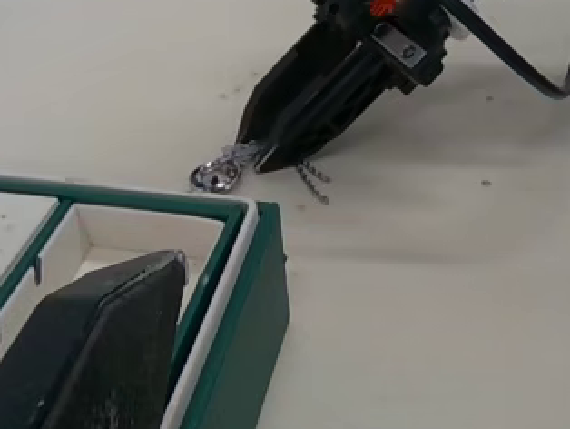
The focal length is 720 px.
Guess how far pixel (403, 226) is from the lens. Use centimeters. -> 29
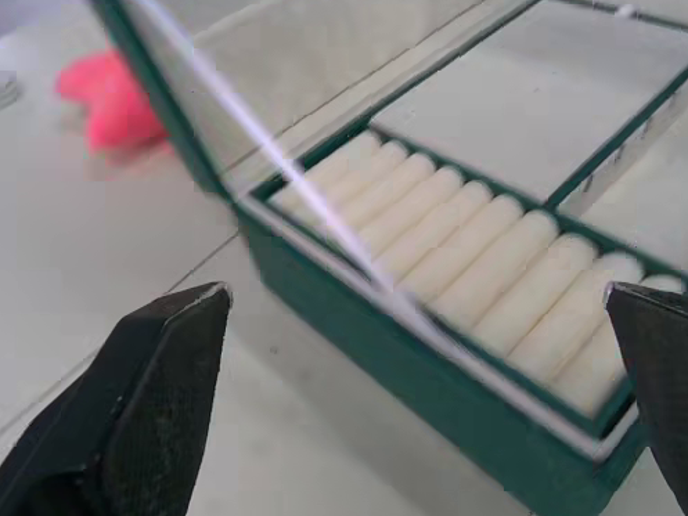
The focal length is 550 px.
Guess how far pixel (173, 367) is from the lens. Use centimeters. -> 7
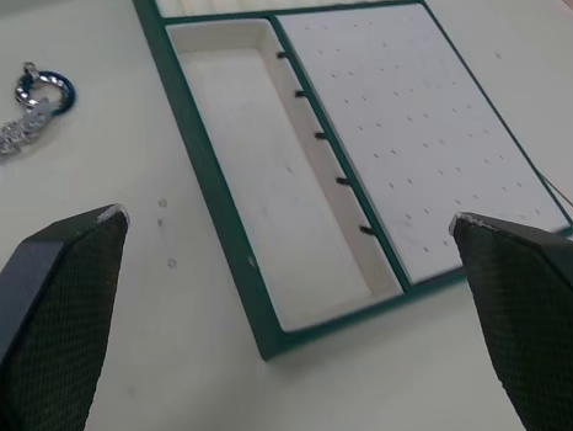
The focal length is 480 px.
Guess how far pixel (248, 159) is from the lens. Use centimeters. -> 21
